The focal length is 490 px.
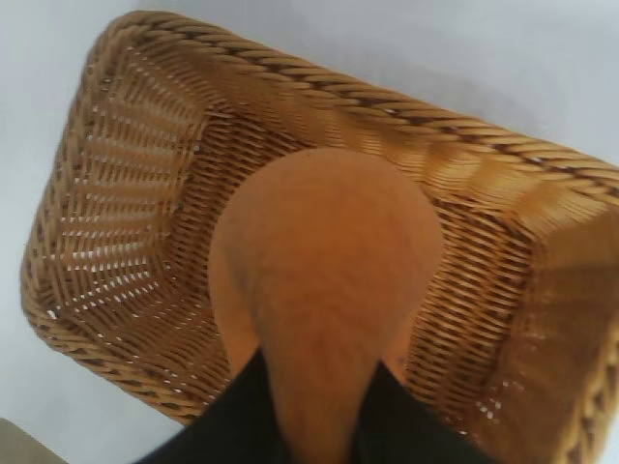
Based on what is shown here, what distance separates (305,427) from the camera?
7.8cm

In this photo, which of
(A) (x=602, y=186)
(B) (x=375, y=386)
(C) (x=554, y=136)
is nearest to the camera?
(B) (x=375, y=386)

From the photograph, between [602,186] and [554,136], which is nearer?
[602,186]

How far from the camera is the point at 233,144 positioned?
0.32 m

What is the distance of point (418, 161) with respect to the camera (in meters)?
0.25

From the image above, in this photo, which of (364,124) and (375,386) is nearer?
(375,386)

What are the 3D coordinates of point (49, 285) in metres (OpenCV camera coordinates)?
(-0.145, 0.036, 0.278)

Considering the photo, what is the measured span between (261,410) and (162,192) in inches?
10.27

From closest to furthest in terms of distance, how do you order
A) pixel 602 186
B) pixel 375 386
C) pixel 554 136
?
1. pixel 375 386
2. pixel 602 186
3. pixel 554 136

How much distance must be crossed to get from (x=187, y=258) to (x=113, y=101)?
0.365 feet

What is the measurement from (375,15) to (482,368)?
0.21m

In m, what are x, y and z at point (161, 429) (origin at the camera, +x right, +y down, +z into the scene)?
(-0.105, 0.145, 0.346)

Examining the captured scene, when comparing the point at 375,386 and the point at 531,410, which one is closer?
the point at 375,386

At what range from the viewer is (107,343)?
0.27 metres

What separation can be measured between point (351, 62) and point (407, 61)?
3.3 cm

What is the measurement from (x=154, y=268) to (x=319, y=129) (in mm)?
148

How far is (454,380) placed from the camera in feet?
0.94

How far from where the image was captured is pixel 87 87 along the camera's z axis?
0.26m

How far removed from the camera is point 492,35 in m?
0.28

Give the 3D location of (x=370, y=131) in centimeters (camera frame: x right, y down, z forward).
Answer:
(2.8, -4.3, 24.1)

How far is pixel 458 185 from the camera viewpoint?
10.43 inches

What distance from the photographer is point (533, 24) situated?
0.28 metres

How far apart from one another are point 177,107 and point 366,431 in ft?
0.87
